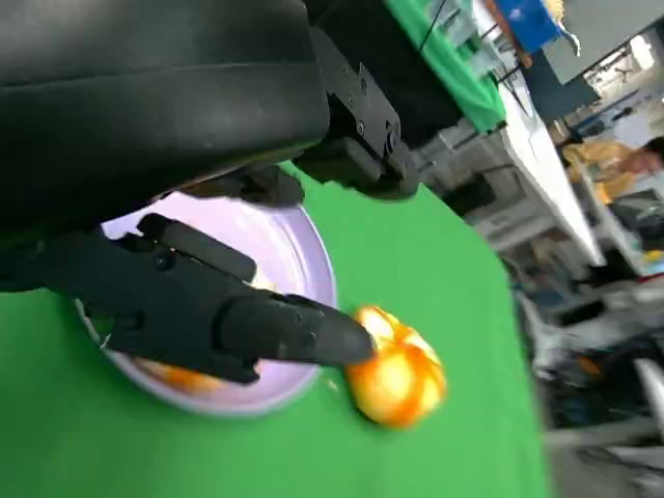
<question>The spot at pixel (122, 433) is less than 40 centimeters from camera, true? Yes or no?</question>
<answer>yes</answer>
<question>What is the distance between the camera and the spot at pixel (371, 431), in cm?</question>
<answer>33.3 centimeters</answer>
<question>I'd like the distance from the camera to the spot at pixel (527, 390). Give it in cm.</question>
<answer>57.5 centimeters</answer>
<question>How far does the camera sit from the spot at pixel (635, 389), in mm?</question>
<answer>2284 millimeters</answer>
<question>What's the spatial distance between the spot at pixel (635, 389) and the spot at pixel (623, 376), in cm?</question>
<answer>10.0 centimeters</answer>
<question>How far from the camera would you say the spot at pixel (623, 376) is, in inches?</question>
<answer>93.3 inches</answer>
